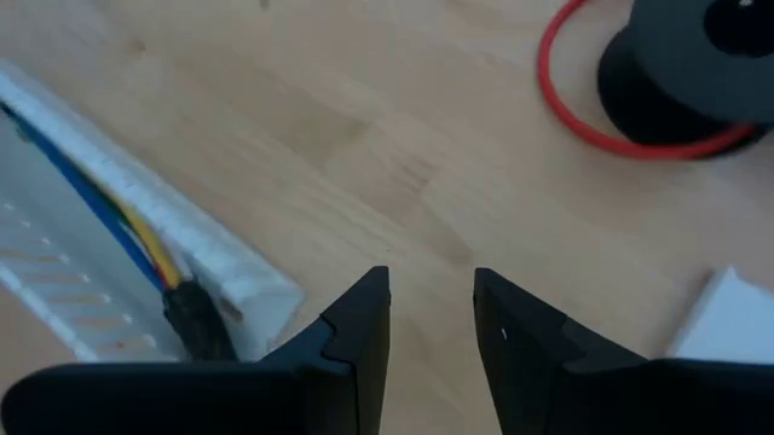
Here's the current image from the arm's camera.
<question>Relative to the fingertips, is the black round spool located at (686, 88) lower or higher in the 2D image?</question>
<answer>higher</answer>
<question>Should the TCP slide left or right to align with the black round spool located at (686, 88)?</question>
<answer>right</answer>
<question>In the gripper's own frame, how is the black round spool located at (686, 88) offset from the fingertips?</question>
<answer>0.081 m to the right / 0.051 m up / 0.031 m forward</answer>
